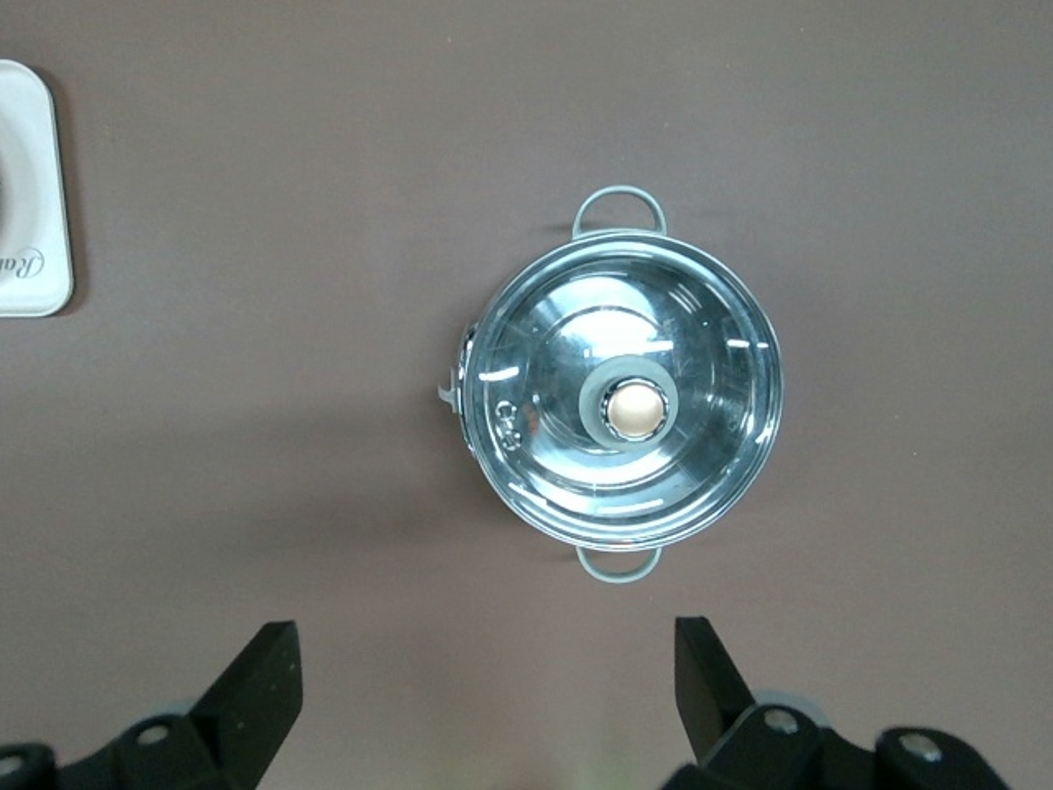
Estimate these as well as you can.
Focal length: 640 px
How wide should I open the fingers to get around the pot @ (x=616, y=390) in inches? Just the number. -> 10
